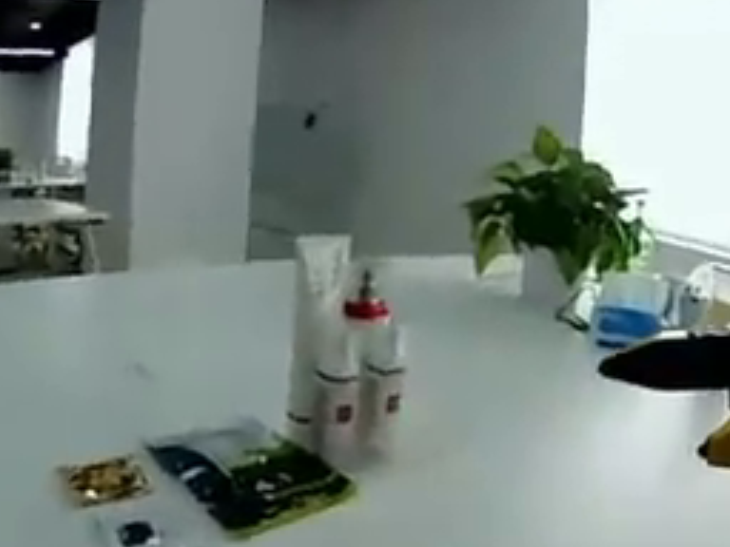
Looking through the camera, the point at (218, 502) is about 0.39 metres away.
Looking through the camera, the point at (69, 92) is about 5.20 metres away.
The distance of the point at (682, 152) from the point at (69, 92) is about 5.24 metres.
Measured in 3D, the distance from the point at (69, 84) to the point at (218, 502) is 5.81 metres.
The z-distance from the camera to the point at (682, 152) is 2.24 metres.
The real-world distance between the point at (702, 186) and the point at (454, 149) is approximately 1.21 metres.
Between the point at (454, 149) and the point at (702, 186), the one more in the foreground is the point at (702, 186).
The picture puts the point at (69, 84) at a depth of 5.13 metres.
